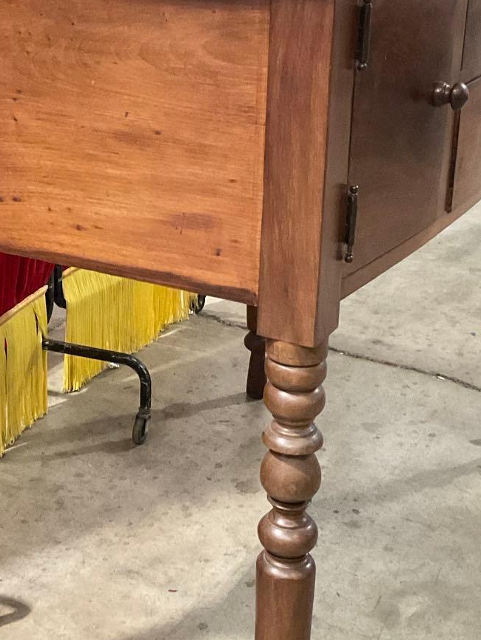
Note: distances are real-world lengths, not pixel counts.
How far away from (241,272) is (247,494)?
3.42 feet

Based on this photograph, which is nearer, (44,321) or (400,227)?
(400,227)

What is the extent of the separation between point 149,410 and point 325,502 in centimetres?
41

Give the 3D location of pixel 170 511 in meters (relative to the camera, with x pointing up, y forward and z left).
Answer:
(-0.32, 2.06, 0.12)

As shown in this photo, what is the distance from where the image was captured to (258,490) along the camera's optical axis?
214 cm

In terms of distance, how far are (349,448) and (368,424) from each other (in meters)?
0.11

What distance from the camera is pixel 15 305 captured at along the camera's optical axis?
2.16m

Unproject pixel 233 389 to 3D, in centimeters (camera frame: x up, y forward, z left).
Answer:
(-14, 249, 2)

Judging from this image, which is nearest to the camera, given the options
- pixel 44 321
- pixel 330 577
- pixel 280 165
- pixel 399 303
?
pixel 280 165

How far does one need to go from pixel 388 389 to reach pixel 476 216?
4.25 ft

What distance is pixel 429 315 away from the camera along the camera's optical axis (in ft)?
9.61

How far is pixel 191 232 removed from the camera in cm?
115

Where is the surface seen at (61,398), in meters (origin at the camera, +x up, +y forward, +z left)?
(-0.16, 2.42, 0.36)

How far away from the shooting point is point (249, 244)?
113cm

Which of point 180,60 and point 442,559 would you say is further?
point 442,559

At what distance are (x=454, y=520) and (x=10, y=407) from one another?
32.0 inches

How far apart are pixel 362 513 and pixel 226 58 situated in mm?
1196

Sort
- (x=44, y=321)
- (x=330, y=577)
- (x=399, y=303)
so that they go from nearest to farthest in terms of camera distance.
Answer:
(x=330, y=577)
(x=44, y=321)
(x=399, y=303)

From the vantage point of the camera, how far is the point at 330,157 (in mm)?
1068

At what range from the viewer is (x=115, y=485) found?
213 centimetres

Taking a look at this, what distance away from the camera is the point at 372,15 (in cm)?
108

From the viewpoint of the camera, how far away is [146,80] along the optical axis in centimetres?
112

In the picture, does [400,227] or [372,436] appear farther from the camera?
[372,436]
